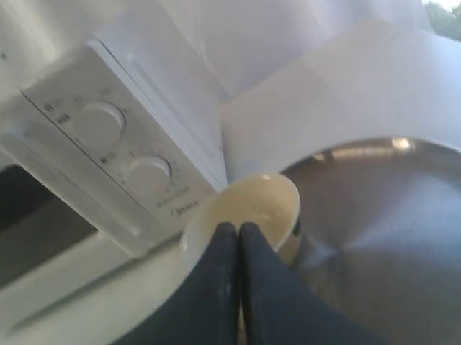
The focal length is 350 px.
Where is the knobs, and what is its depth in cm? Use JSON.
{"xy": [97, 126], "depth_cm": 33.4}
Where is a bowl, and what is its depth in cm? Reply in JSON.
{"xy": [262, 198], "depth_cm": 35.3}
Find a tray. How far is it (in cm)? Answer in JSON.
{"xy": [382, 230], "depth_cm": 28.5}
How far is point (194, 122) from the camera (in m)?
0.47
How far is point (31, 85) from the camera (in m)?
0.31
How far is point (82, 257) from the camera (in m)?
0.44
